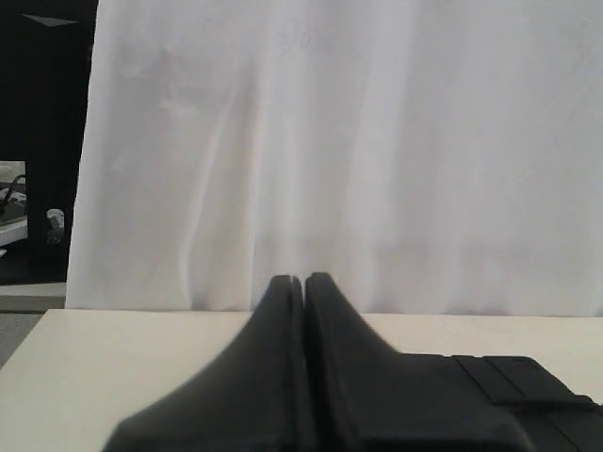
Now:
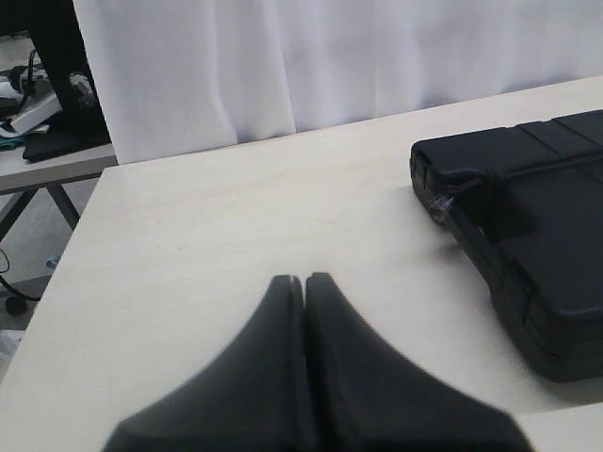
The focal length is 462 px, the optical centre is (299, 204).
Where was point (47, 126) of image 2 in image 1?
[4, 251]
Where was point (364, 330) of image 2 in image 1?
on the gripper
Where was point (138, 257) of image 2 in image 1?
[54, 421]
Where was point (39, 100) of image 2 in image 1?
[6, 223]
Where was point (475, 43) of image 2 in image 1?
[423, 266]
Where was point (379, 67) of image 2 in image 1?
[337, 267]
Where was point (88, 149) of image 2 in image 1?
[37, 283]
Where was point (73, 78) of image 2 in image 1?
[49, 211]
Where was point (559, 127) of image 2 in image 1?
[489, 367]
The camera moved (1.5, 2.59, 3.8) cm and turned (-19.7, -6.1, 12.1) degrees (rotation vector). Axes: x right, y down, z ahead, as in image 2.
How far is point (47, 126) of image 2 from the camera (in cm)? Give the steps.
Same point in image 1: (4, 251)
Lens distortion: small
Corrected for the turn = (4, 251) rotated by (19.7, 6.1, -12.1) degrees = (67, 146)
Disparity in x = 67 - 47 = 20 px
Pixels from centre = 67 - 299 = -232 px
Depth = (focal length × move right - pixels from centre × move ahead) / disparity = (462 × 1.5 - (-232) × 3.8) / 20 = (693 - (-881.6)) / 20 = 1574.6 / 20 = 78.7 cm
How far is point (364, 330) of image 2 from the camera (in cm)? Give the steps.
Same point in image 1: it moves with the camera, so can't triangulate
Depth ≈ 8.5 cm
